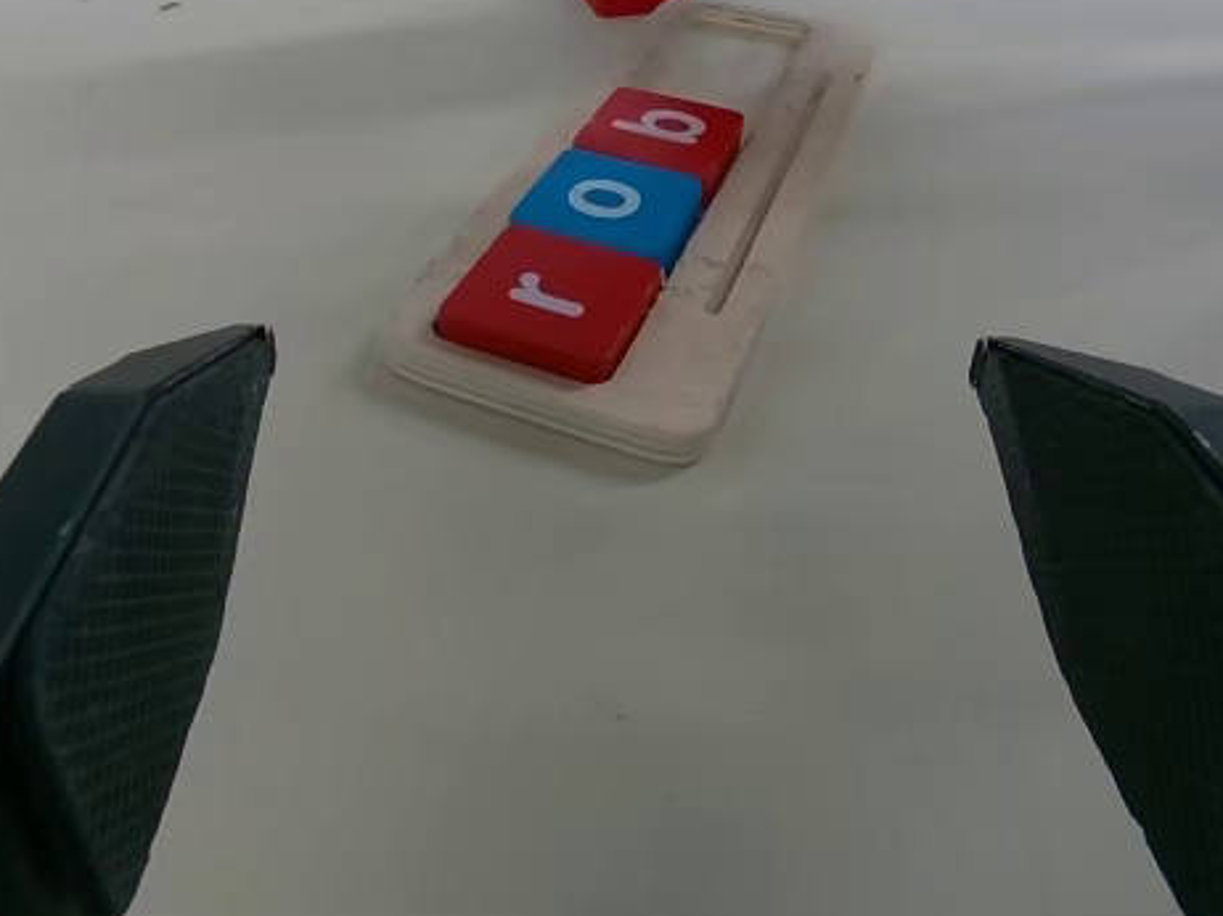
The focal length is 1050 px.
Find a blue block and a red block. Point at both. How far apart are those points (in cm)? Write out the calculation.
Blue block: pixel (639, 207), depth ~ 21.3 cm
Red block: pixel (549, 300), depth ~ 18.9 cm
Offset in the image plane ~ 2.6 cm
Depth offset = 21.3 - 18.9 = 2.4 cm
Total distance = sqrt(offset in the image plane**2 + depth offset**2) = sqrt(2.6**2 + 2.4**2) = 3.5 cm
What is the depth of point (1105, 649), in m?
0.079
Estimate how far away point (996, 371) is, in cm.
9.9
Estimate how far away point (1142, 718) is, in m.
0.074
